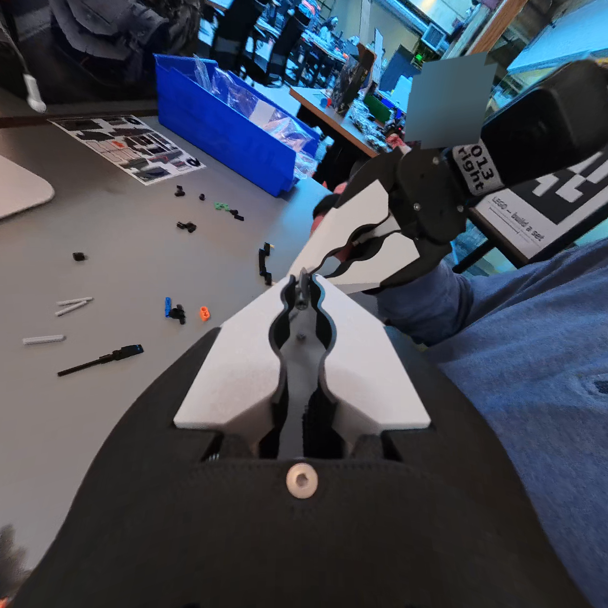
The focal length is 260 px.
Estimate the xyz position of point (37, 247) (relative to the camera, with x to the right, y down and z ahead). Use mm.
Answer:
(-262, -55, 252)

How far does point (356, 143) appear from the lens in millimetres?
1474

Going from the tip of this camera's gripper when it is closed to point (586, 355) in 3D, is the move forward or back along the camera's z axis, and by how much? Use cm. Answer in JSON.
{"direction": "forward", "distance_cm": 4.4}

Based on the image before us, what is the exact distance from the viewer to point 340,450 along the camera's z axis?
255mm

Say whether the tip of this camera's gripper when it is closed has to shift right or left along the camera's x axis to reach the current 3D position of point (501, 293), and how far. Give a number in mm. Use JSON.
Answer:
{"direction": "right", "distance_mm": 257}

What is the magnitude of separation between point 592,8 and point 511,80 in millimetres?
1288

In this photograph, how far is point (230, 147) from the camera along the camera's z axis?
1.611ft

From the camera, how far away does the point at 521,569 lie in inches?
1.54

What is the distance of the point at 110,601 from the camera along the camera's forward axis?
0.120 ft

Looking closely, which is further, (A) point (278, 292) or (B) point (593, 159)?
(B) point (593, 159)

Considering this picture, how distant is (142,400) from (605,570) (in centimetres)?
23.5

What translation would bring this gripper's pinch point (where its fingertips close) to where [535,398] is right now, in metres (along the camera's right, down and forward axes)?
(0.179, 0.089, 0.046)

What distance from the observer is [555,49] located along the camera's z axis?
13.013ft

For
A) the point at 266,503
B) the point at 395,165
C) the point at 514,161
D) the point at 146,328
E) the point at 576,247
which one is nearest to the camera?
the point at 266,503

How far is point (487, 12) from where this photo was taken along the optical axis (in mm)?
4047

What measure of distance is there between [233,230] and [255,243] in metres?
0.041

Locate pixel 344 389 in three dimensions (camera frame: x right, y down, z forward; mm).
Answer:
(11, 24, 71)

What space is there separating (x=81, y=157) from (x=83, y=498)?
0.464 metres

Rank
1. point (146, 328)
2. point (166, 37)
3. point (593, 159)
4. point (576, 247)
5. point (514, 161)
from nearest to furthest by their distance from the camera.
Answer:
point (514, 161), point (146, 328), point (576, 247), point (593, 159), point (166, 37)

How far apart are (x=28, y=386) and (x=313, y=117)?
1.878 meters

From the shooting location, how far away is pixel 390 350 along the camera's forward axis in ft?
0.276

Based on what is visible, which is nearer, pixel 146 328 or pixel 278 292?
pixel 278 292

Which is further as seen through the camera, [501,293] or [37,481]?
[501,293]

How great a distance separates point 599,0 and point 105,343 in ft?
22.952

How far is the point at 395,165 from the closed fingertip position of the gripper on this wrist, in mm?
110

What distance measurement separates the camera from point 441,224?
0.618 feet

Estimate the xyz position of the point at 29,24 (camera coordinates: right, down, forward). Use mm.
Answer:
(-341, -347, 317)
